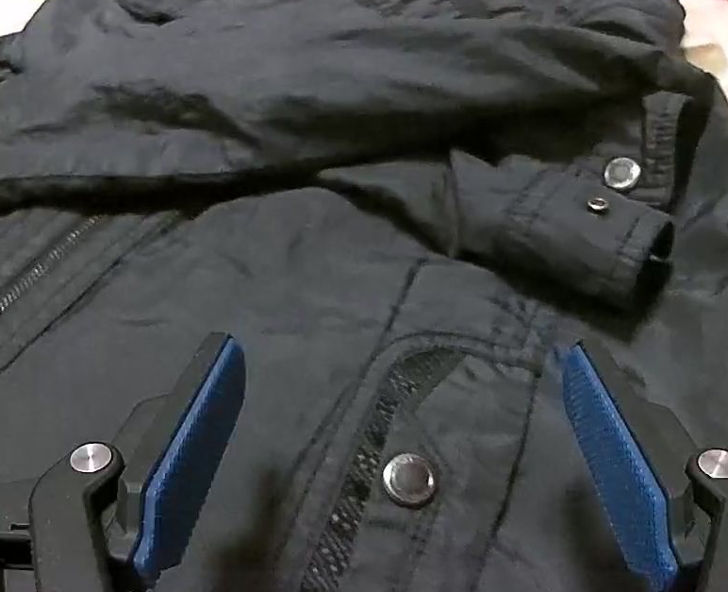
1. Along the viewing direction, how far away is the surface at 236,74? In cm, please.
22.9 cm from the camera.
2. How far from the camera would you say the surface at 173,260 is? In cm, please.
Close to 20.4 cm.
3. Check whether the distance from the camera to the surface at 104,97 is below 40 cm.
yes
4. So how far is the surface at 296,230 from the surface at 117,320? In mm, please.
Around 75 mm.
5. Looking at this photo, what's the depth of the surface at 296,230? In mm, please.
Depth: 217 mm.
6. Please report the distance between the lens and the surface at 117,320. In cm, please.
I'd say 17.9 cm.
